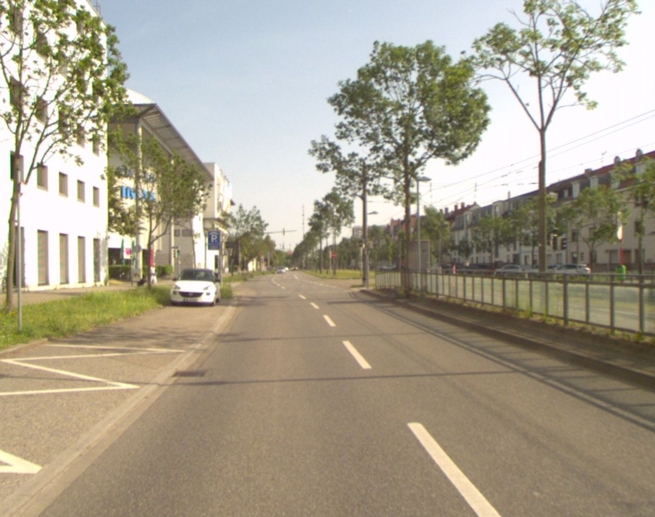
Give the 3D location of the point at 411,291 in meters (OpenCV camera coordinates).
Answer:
(3.32, 1.33, 22.28)

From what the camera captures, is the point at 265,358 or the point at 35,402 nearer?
the point at 35,402

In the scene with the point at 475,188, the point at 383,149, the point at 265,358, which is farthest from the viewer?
the point at 475,188

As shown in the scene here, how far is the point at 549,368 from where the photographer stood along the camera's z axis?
8609 mm

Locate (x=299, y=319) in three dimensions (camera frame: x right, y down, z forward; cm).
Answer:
(-92, 193, 1711)

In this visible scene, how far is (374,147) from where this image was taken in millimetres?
22259

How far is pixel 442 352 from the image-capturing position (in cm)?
1025

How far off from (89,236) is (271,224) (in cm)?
3031

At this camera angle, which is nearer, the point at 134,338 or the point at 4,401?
the point at 4,401

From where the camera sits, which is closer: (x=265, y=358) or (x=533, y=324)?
(x=265, y=358)

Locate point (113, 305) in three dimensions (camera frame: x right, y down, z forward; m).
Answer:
(-7.05, 1.55, 17.44)

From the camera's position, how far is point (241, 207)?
63.6 metres

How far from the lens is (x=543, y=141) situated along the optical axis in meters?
12.3

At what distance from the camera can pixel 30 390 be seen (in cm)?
724

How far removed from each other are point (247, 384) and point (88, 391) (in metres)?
2.22

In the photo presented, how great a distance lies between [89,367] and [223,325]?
6844mm

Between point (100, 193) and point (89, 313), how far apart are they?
921 inches

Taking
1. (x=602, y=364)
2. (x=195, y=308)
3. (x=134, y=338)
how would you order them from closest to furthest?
(x=602, y=364) < (x=134, y=338) < (x=195, y=308)

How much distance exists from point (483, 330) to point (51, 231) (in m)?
24.7

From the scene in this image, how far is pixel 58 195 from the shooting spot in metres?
29.5

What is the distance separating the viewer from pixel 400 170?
1167 inches

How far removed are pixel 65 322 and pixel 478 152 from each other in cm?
1848

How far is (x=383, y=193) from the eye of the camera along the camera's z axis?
28.4 metres
